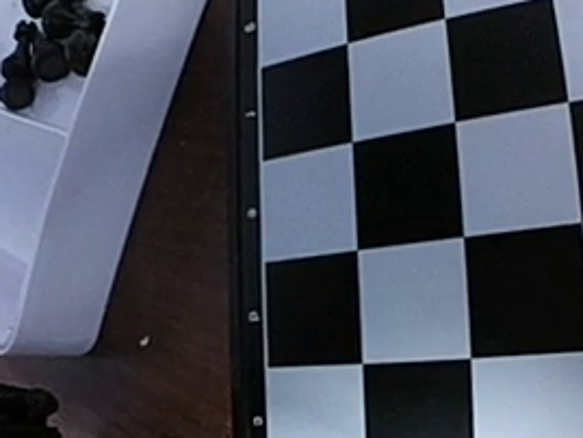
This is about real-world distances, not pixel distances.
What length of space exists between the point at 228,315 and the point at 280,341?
1.48 inches

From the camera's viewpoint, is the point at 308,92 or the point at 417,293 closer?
the point at 417,293

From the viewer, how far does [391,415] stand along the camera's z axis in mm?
191

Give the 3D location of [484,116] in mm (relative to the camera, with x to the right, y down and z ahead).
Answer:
(51, -28, 190)

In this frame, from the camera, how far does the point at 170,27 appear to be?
264mm

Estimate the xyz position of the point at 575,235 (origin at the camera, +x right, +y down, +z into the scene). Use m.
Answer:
(0.070, 0.003, 0.172)

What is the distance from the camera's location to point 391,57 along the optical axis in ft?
0.684

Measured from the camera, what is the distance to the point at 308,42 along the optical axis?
0.739 ft

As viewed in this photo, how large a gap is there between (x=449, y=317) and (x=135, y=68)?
14.3 cm

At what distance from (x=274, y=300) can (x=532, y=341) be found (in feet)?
0.256

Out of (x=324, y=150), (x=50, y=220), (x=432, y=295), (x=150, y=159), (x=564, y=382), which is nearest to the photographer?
(x=564, y=382)

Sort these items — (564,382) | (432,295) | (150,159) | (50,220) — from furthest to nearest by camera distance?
1. (150,159)
2. (50,220)
3. (432,295)
4. (564,382)

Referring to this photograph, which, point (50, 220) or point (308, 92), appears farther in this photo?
point (50, 220)

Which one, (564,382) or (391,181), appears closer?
(564,382)

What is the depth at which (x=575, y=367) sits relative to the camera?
0.166m

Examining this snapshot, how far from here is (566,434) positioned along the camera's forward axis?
16.5 cm

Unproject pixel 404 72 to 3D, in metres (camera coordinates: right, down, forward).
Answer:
(0.032, -0.042, 0.205)

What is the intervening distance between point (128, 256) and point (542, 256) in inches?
6.33

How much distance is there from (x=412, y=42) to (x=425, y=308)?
76mm

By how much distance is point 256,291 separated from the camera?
0.221 metres

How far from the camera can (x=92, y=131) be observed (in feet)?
0.819

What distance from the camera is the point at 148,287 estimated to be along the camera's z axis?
0.881 feet

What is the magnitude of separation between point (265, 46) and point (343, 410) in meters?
0.117
